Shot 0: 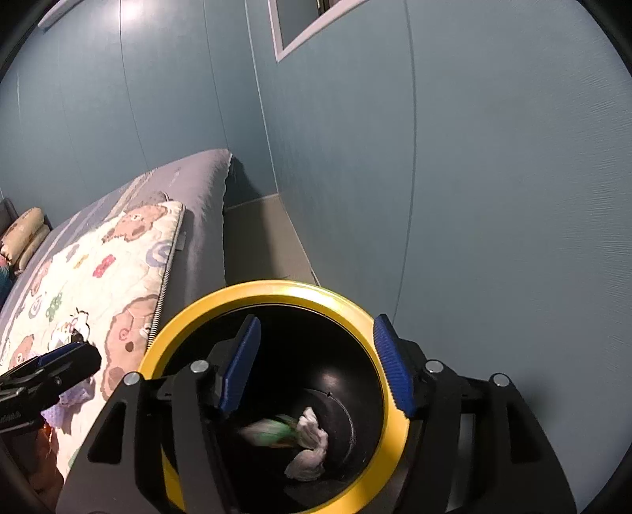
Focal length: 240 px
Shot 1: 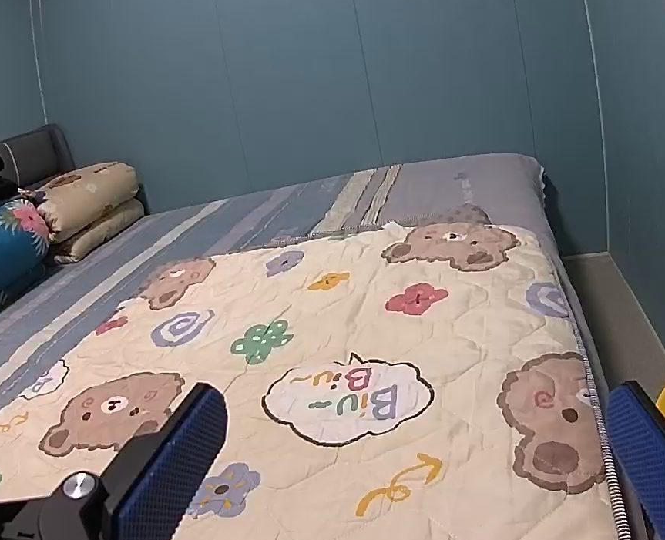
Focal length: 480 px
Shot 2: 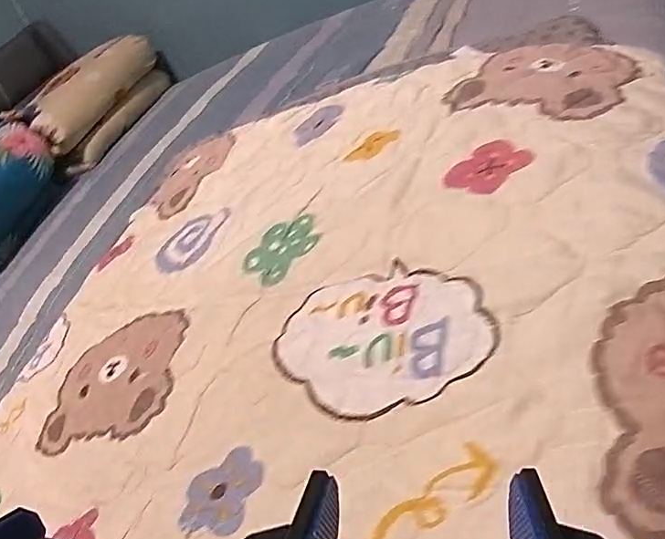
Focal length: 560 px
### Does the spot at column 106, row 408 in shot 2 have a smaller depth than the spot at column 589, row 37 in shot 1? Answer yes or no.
yes

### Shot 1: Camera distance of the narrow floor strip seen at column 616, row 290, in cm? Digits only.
143.2

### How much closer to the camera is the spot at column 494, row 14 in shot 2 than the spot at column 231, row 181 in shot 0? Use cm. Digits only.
58.0

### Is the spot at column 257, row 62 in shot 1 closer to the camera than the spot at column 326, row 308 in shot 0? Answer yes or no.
no

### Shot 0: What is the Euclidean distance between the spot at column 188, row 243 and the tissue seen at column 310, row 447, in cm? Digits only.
50.7

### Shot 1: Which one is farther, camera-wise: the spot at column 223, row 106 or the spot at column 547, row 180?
spot at column 223, row 106

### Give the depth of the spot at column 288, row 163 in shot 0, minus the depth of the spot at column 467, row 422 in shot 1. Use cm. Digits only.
56.1

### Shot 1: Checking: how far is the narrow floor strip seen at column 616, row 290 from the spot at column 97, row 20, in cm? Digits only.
263.1

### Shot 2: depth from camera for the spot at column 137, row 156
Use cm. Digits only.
148.3

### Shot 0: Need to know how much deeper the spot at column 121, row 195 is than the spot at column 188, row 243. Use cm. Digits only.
52.2

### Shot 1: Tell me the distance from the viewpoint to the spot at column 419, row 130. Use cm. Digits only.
174.1

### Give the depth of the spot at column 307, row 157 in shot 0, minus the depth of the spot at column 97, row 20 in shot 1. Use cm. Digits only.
-132.6

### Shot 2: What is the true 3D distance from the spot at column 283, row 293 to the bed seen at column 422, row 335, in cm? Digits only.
17.8

